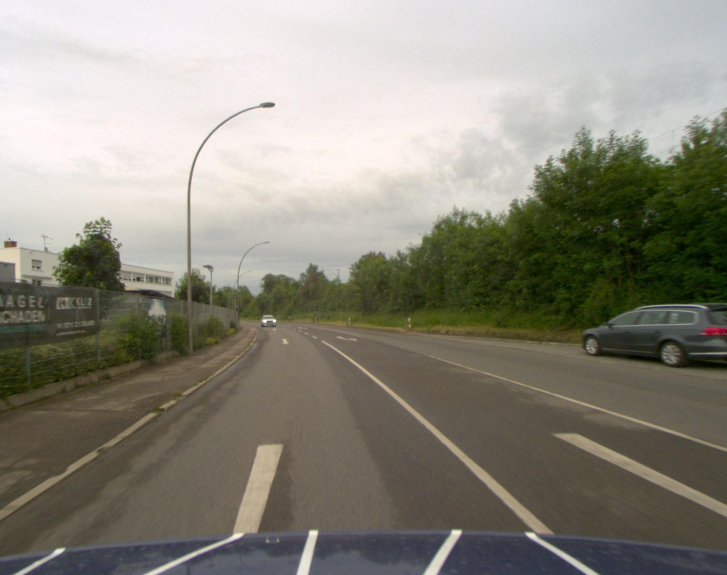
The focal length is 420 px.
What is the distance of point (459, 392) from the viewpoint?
8.63 meters

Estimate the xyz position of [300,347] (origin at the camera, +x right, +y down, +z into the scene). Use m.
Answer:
(-3.30, 3.08, 21.16)

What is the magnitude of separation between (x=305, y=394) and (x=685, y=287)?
15.2 m

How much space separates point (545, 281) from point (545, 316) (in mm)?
1865

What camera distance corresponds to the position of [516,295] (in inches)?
1030

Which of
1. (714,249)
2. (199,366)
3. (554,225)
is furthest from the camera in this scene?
(554,225)

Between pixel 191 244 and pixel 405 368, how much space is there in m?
10.2

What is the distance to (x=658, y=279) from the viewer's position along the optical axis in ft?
62.9

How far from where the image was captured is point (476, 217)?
112ft

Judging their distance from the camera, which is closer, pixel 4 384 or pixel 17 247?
pixel 4 384

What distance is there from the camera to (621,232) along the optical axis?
19.1 m

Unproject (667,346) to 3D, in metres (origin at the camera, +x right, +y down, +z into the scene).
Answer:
(7.23, 1.49, 11.09)

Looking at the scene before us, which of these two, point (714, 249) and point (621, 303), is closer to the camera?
point (714, 249)

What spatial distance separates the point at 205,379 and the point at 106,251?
713 centimetres

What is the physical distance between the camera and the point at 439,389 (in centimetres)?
903

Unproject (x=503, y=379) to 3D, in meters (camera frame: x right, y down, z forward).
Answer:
(3.21, 2.19, 10.27)

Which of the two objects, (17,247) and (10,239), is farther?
(10,239)

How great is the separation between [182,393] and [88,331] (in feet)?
8.13

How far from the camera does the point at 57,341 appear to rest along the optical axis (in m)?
7.46

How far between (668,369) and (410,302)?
2898cm

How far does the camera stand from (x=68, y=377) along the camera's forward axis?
7.80 m

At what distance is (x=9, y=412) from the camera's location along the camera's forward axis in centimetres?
597

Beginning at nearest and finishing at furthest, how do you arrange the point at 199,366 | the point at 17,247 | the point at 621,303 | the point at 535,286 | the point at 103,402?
the point at 103,402, the point at 199,366, the point at 621,303, the point at 535,286, the point at 17,247
